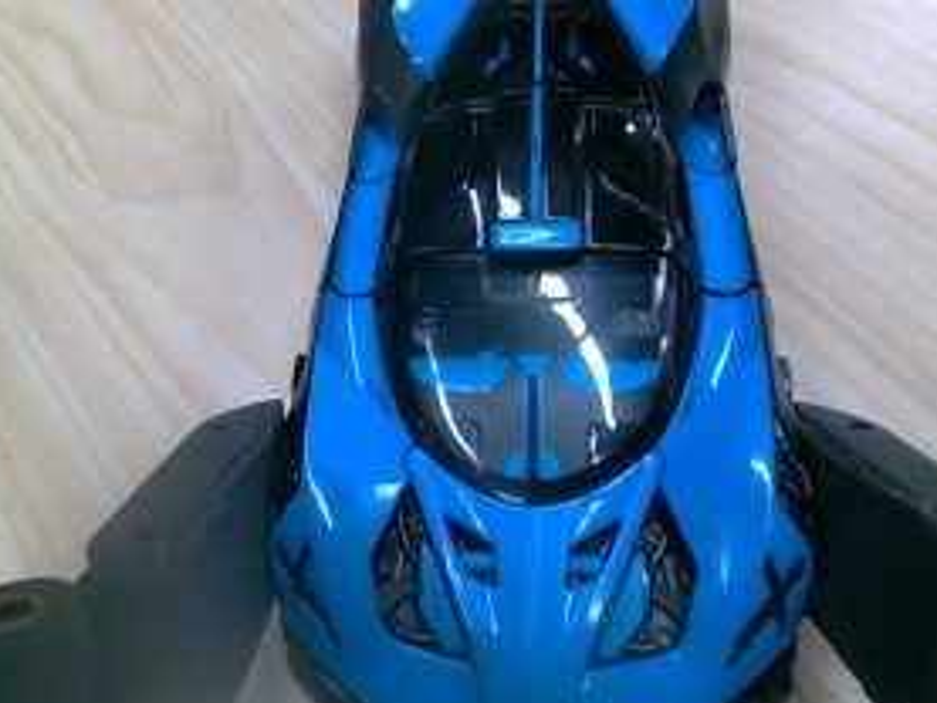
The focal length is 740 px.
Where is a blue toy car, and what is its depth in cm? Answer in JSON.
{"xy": [539, 552], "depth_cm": 7.4}
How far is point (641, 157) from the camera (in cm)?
8.6
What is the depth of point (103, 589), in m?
0.06
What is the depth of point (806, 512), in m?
0.08
